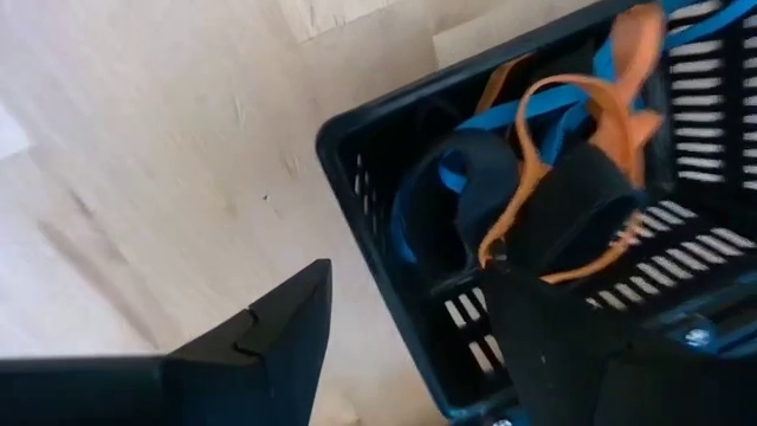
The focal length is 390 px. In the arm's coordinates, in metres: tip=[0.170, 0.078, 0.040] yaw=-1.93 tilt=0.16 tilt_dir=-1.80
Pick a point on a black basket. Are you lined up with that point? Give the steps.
Black basket: at (677, 283)
Spot straight below the gripper: (381, 213)
Error right in the image ≈ 0.104 m
Error up in the image ≈ -0.018 m
Image right, in the arm's axes = (cos(yaw), sin(yaw)) = (cos(-1.93), sin(-1.93)) = (-0.352, -0.936)
Image up, in the arm's axes = (-sin(yaw), cos(yaw)) = (0.936, -0.352)
Move = error right × image right + error up × image up = 0.104 × (-0.352, -0.936) + (-0.018) × (0.936, -0.352) = (-0.053, -0.091) m
New position = tip + move = (0.170, 0.078) + (-0.053, -0.091) = (0.117, -0.013) m
Length of the move = √((-0.053)² + (-0.091)²) = 0.105 m
Lined up (within 0.02 m)? 0.105 ≥ 0.02, so no
